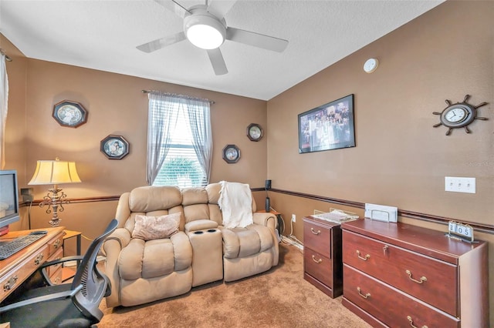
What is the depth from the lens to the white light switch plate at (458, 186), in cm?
150.0
